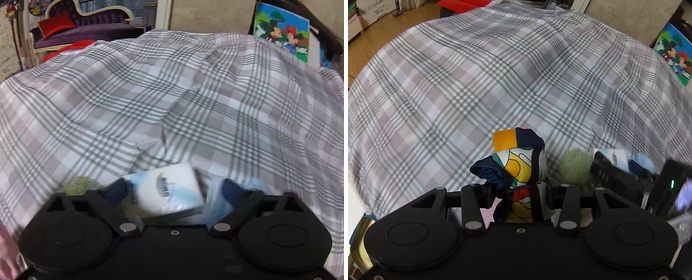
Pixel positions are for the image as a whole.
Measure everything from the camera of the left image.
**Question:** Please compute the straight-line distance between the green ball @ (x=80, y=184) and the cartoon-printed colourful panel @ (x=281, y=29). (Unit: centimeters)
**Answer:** 72.4 centimeters

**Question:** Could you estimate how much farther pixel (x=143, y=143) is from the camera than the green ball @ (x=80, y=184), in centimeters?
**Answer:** 9.3 centimeters

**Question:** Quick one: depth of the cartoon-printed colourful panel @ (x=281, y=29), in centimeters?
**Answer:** 40.0 centimeters

